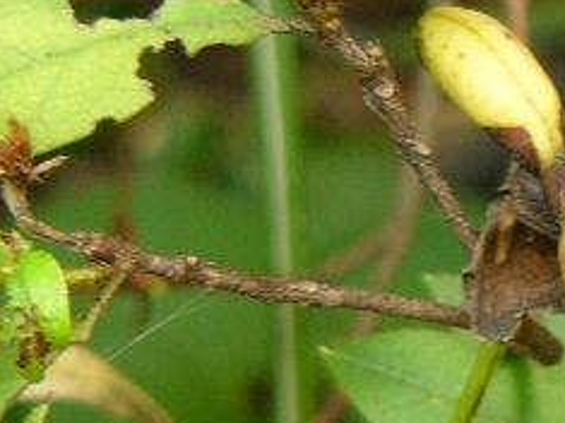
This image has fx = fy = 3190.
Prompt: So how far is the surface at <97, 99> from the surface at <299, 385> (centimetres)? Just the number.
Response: 12.7

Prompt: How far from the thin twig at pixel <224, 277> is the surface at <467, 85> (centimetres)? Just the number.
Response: 3.3

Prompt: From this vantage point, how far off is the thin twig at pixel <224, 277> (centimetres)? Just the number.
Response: 32.5

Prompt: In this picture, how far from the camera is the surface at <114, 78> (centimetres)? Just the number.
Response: 32.6

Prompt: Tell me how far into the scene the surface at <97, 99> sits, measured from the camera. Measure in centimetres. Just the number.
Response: 32.6

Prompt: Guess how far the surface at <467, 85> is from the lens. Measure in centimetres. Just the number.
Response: 31.4

